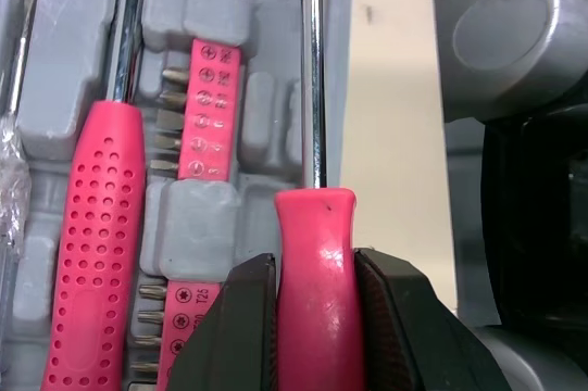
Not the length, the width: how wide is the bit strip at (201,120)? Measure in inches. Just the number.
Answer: 0.6
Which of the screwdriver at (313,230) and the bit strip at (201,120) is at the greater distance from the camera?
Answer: bit strip
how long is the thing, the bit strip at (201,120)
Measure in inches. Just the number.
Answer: 1.8
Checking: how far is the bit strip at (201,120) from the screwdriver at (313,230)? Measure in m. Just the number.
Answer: 0.067
